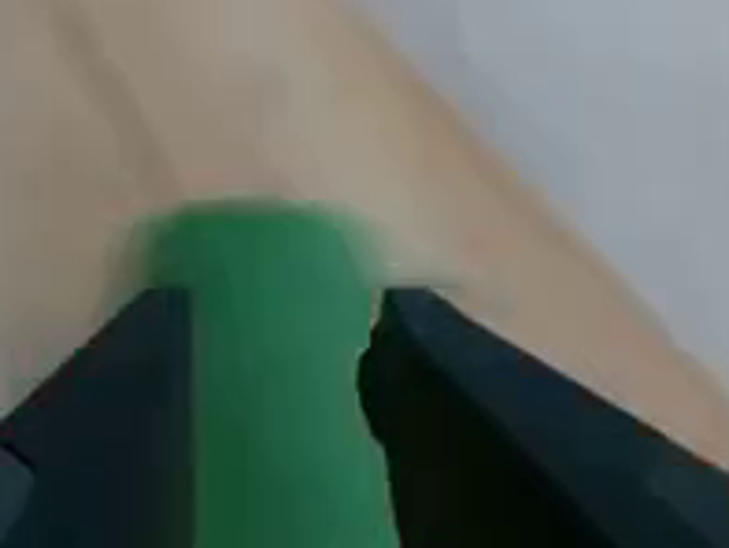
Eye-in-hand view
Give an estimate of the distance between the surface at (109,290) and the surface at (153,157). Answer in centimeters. approximately 3.1 cm
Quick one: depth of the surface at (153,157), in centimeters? approximately 23.4 cm
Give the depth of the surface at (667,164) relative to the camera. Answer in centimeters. approximately 25.5 cm
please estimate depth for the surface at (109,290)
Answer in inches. approximately 8.6 in
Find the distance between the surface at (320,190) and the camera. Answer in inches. approximately 9.3 in
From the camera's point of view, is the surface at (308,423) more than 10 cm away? yes
